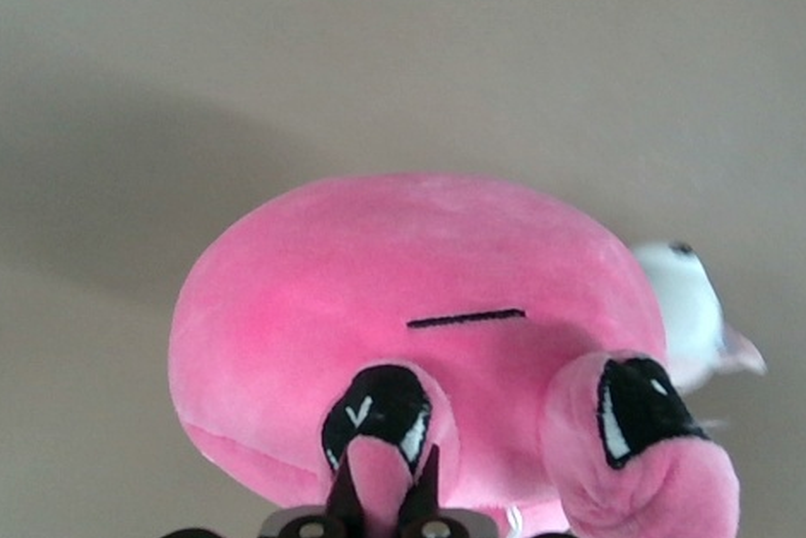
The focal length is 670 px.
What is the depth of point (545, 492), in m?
0.18
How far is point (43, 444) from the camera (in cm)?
56.8
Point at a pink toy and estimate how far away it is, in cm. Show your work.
Location: (375, 321)
Edge pixels: (195, 442), (664, 355)
Size in pixels = sqrt((664 - 195)^2 + (442 - 355)^2) = 477 px
Actual size: about 14.4 cm
Depth = focal length * actual size / size in pixels = 670 * 14.4 / 477 = 20.2 cm
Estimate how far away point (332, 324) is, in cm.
18.9
